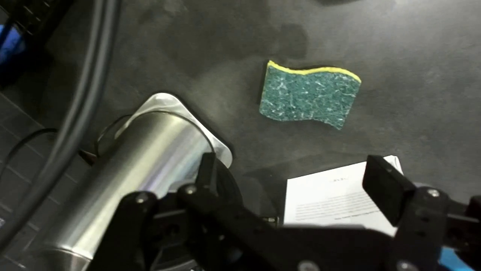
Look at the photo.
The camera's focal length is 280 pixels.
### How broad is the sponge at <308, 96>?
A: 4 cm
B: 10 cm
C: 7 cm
C

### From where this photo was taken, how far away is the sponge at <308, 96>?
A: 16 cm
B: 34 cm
B

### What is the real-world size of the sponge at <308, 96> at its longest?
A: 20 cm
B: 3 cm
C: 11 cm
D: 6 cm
C

